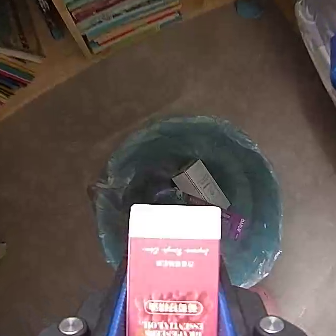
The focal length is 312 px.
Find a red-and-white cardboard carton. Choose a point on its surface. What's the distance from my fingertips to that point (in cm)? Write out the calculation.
Where the fingertips would meet: pixel (171, 276), depth ≈ 13.1 cm
Red-and-white cardboard carton: pixel (171, 314), depth ≈ 9.1 cm
Forward = object depth - fingertip depth = 9.1 - 13.1 = -4.0 cm
Right of the fingertips ≈ 0.0 cm
Down from the fingertips ≈ 0.2 cm
Distance = √(forward² + right² + down²) = √((-4.0)² + 0.0² + 0.2²) = 4.0 cm
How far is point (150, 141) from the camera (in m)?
0.40
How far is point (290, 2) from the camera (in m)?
0.51
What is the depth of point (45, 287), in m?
0.64
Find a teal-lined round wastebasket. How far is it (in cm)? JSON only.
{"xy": [251, 163], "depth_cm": 42.1}
